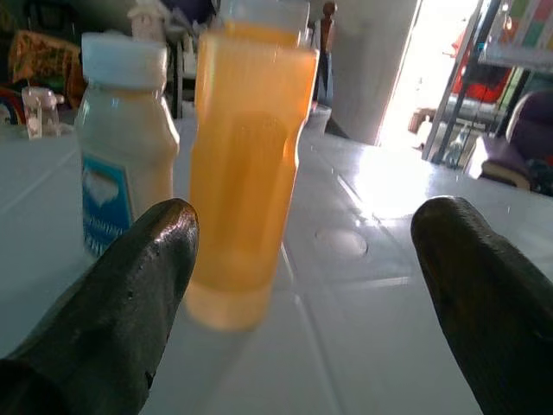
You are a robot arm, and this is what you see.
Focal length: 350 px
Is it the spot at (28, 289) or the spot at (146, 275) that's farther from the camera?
The spot at (28, 289)
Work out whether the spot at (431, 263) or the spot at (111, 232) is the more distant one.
The spot at (111, 232)
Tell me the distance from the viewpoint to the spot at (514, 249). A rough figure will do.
Approx. 7 centimeters
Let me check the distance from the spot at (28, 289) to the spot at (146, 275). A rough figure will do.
Approx. 18 centimeters
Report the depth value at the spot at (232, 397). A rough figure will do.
Approx. 16 centimeters
